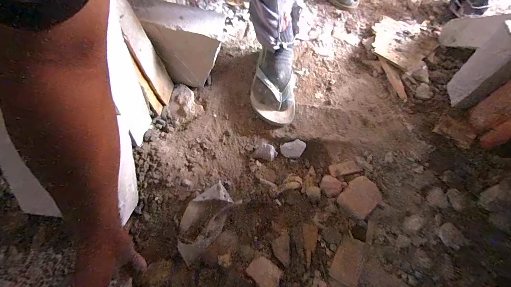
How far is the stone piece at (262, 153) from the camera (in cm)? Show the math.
Edge pixels: (252, 153), (277, 153)
Actual size ~ 6.2 cm
Apparent size = 277 - 252 = 25 px
Focal length ~ 250 px
Depth = focal length * actual size / apparent size = 250 * 6.2 / 25 = 62.0 cm
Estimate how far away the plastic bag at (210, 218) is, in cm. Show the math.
Edge pixels: (228, 193), (178, 251)
Actual size ~ 17.0 cm
Apparent size = sqrt((228 - 178)**2 + (251 - 193)**2) = 77 px
Depth = focal length * actual size / apparent size = 250 * 17.0 / 77 = 55.2 cm
